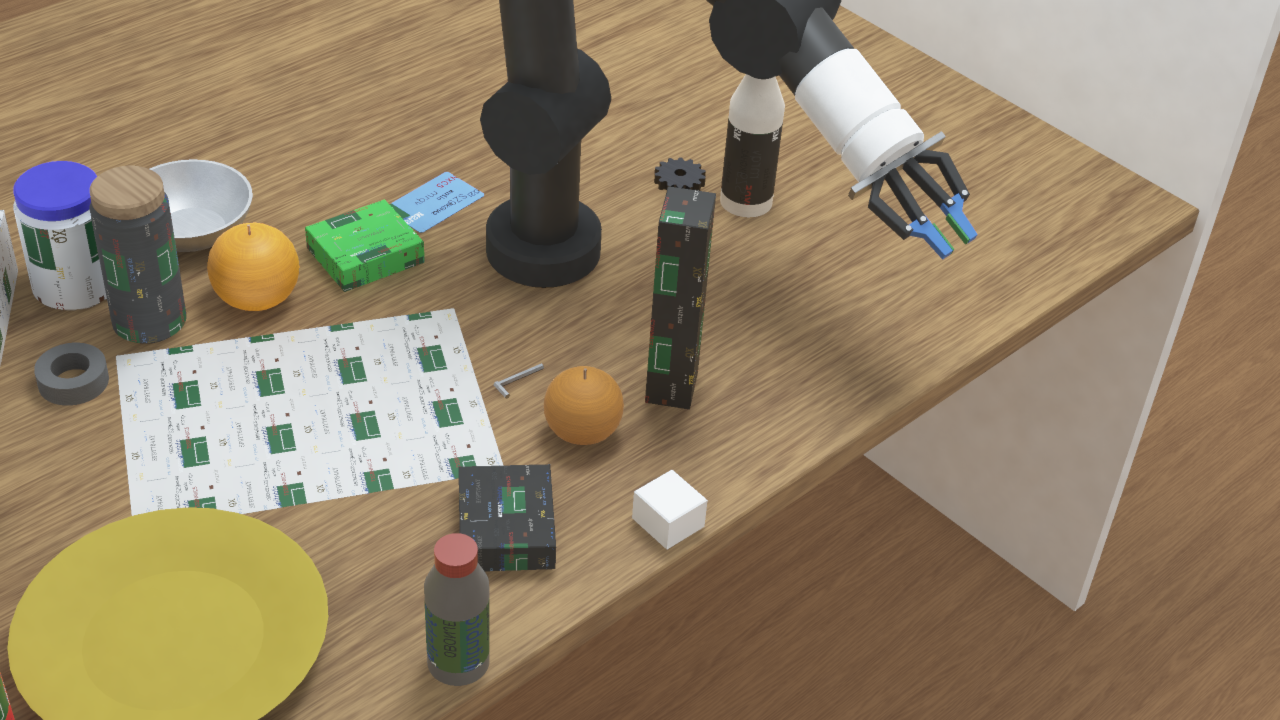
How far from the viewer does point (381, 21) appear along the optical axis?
1957 mm

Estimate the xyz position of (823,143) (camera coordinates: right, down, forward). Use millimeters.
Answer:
(189, -223, 1829)

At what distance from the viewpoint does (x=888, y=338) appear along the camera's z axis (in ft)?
5.273

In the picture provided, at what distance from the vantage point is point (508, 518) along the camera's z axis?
1382mm

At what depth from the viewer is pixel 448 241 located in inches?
66.03

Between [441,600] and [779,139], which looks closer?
[441,600]

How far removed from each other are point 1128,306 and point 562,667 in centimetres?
76.4

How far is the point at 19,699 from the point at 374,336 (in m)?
0.454

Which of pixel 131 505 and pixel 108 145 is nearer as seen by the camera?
pixel 131 505

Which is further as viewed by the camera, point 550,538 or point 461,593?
point 550,538

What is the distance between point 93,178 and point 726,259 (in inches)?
22.69

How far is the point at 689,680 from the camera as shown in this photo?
6.812 ft

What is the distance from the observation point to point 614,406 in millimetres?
1456

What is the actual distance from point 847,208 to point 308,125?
0.552 metres

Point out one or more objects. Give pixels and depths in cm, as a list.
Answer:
- box [364,245]: 162.4 cm
- hex key [515,378]: 153.6 cm

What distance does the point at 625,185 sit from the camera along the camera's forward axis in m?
1.758

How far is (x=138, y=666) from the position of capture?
4.223ft

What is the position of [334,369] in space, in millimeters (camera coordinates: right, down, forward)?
(-265, 8, 1537)
